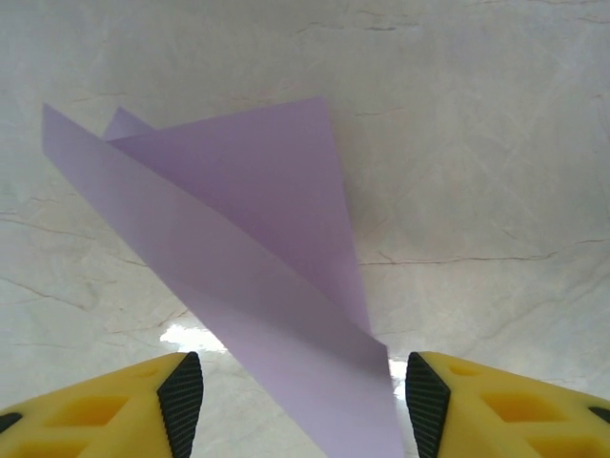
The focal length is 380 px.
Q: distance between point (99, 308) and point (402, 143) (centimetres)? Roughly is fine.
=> 12
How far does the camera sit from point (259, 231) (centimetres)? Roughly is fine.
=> 13
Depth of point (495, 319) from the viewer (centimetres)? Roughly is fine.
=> 14
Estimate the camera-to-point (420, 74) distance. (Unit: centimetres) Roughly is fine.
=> 13
